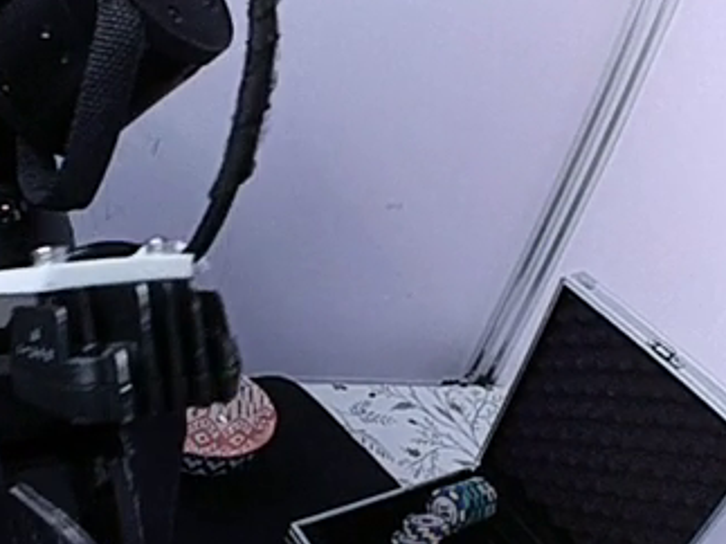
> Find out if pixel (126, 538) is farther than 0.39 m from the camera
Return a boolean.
False
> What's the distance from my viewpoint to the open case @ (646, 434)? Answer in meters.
Estimated at 0.538 m.
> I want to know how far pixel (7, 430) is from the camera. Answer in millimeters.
Around 177 mm.
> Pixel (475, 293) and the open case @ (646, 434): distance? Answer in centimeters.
Just about 35.1 cm.
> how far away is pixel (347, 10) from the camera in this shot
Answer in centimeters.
That's 63.7 cm.
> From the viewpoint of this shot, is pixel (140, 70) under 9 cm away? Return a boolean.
False
